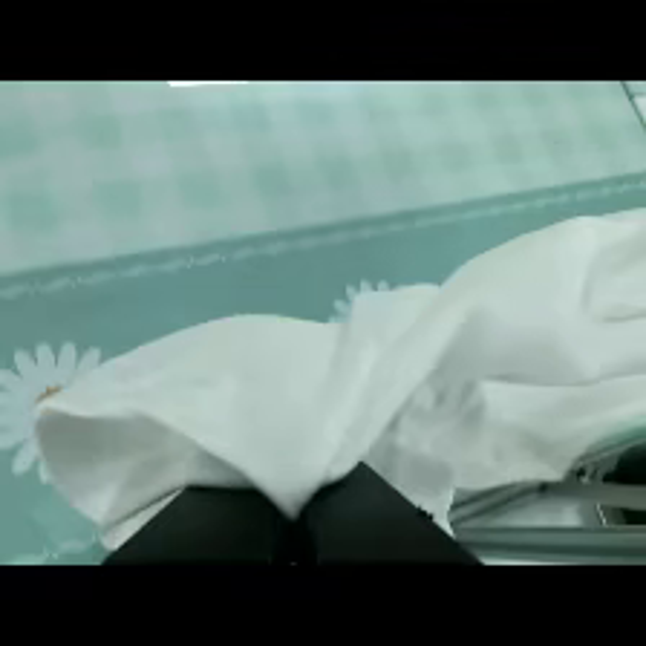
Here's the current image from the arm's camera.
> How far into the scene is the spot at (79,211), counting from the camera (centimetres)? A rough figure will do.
62
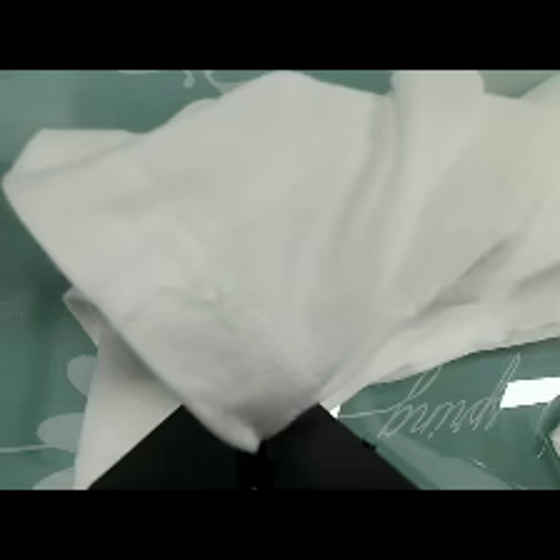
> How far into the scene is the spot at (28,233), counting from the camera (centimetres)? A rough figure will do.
16
